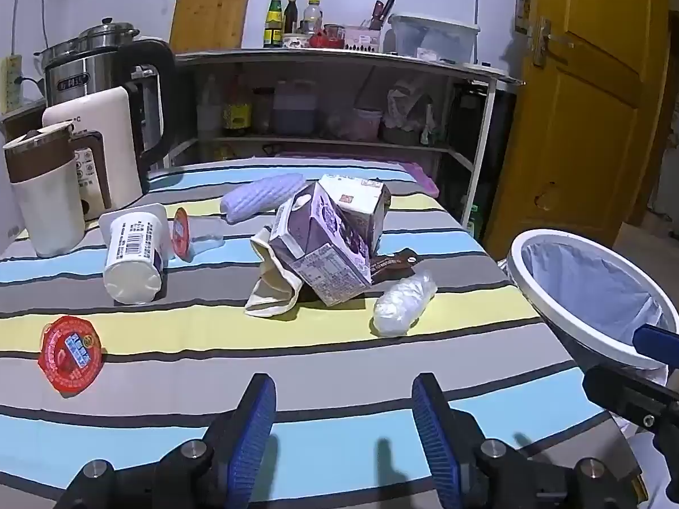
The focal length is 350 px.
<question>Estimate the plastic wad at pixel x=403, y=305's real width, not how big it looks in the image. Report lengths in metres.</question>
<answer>approximately 0.028 m</answer>
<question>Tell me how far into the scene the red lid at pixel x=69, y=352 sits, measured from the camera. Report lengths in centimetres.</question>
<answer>approximately 15.3 cm</answer>
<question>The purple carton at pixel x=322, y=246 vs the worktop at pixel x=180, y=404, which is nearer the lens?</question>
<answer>the worktop</answer>
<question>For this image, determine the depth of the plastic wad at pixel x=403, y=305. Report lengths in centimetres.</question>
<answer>approximately 22.7 cm</answer>
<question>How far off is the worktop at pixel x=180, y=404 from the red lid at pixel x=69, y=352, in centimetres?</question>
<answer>approximately 7.6 cm</answer>
